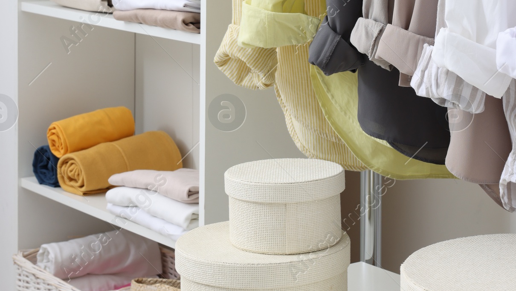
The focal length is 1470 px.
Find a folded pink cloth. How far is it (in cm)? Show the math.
Position in the image: (162, 183)
Edges: (111, 176), (198, 188)
Size in the image = √((198 − 111)² + (188 − 176)²) = 88 px
True size ≈ 16.2 cm
Depth = focal length × true size ÷ size in the image = 1470 × 16.2 ÷ 88 = 270.6 cm
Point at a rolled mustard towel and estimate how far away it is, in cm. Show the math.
Position in the image: (117, 161)
Edges: (57, 176), (176, 145)
Size in the image = √((176 − 57)² + (176 − 145)²) = 123 px
True size ≈ 23.9 cm
Depth = focal length × true size ÷ size in the image = 1470 × 23.9 ÷ 123 = 285.6 cm
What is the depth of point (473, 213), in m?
2.517
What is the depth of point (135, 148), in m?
2.903
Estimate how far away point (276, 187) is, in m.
2.109
